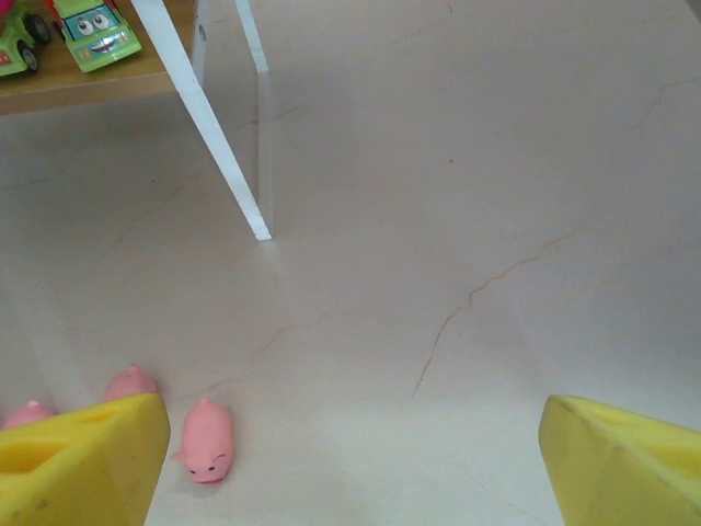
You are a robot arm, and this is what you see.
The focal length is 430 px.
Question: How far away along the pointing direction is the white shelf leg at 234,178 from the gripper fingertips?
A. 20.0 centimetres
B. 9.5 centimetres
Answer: A

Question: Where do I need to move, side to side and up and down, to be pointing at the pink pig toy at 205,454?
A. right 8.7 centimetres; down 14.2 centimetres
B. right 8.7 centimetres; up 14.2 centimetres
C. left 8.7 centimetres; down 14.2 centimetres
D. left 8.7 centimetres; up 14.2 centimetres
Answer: C

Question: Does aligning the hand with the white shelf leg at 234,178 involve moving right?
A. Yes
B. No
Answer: B

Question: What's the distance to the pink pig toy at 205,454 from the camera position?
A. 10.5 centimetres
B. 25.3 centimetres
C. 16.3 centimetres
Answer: B

